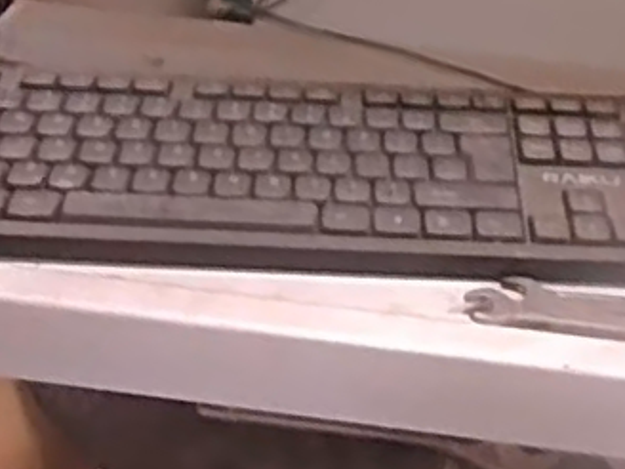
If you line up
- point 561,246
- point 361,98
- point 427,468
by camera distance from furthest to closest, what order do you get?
1. point 427,468
2. point 361,98
3. point 561,246

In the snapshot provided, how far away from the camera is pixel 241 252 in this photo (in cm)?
49.9

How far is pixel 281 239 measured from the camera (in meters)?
0.502

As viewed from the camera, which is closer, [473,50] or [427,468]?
[473,50]

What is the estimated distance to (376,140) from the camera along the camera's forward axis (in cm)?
54.4

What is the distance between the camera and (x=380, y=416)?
0.498m

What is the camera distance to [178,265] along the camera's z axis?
0.499 m

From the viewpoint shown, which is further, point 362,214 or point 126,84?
point 126,84

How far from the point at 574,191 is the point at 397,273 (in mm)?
98

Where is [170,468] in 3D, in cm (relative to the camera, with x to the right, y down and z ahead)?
(-8.9, 14.8, 71.2)

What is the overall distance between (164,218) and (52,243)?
5.0 cm

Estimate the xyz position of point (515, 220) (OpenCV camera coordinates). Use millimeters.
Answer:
(94, -7, 508)

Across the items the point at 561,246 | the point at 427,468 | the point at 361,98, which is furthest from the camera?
the point at 427,468

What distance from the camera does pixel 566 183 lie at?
525 millimetres

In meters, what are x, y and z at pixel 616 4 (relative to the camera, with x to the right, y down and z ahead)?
(0.176, -0.133, 0.626)

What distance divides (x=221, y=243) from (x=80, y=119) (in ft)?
0.339

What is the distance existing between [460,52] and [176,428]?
307mm

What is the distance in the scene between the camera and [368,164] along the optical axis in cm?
53.1

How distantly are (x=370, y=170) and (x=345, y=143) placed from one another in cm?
2.2

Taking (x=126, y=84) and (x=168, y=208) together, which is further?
(x=126, y=84)

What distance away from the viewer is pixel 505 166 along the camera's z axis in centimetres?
53.3

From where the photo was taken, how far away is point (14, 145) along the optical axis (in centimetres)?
53.2

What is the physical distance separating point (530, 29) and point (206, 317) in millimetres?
302
